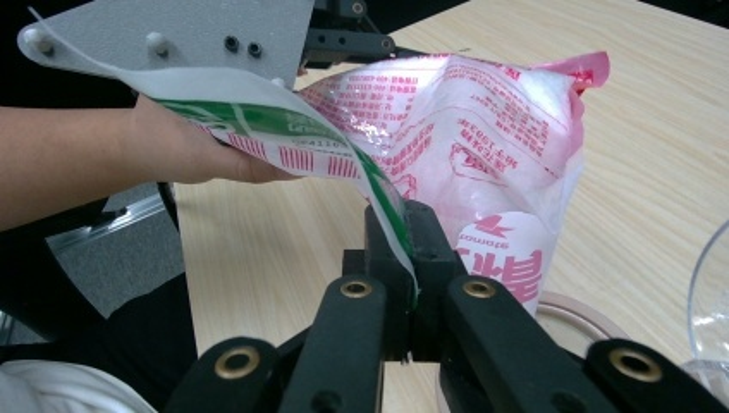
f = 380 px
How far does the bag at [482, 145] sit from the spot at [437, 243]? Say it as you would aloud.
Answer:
Three inches.
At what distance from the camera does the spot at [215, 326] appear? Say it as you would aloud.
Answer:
Eleven inches.
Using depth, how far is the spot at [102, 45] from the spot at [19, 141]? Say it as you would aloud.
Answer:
Seven inches.
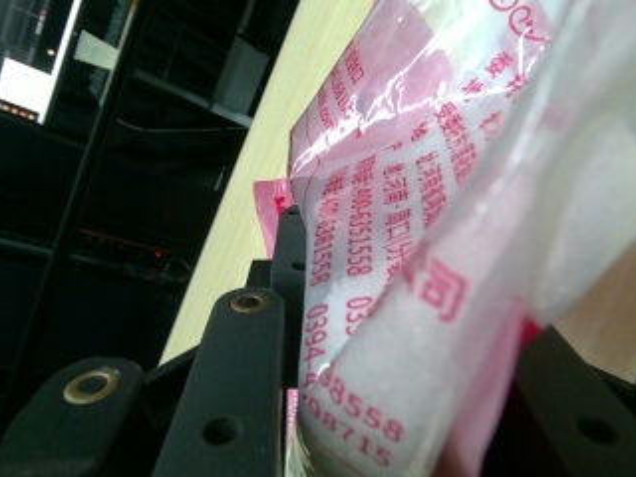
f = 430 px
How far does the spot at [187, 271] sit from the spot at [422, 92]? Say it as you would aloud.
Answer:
Seventy-three inches.
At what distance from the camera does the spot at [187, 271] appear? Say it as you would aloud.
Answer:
Seventy-three inches.
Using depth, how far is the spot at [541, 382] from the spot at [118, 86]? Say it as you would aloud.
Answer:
Forty-nine inches.
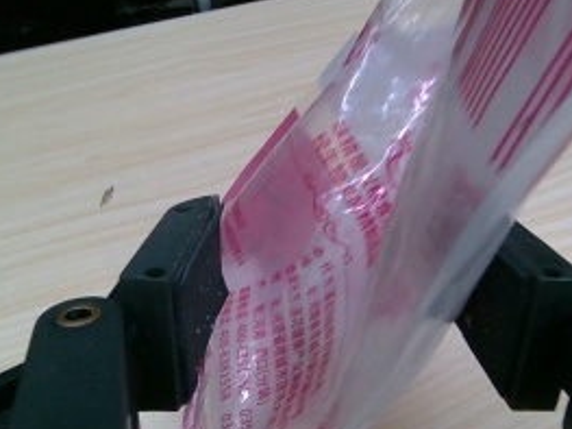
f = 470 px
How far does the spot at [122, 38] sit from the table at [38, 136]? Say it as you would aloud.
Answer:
Five inches.
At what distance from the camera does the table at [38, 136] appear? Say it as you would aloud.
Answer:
Twelve inches.
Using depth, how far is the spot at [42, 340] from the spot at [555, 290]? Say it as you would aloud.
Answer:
Three inches.
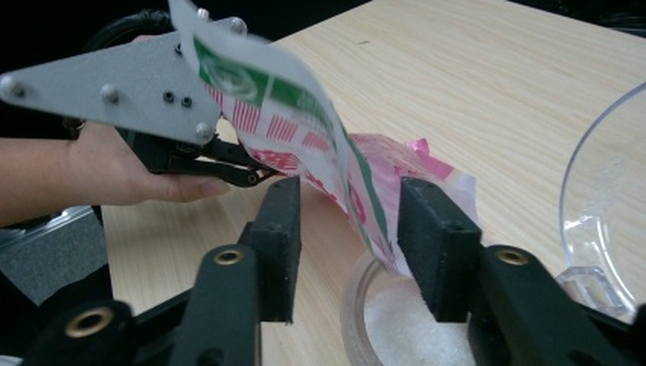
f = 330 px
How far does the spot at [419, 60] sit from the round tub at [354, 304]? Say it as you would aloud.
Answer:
Fourteen inches.
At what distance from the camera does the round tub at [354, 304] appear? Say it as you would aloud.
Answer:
Five inches.
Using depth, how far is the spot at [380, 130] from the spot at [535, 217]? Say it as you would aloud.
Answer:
Six inches.
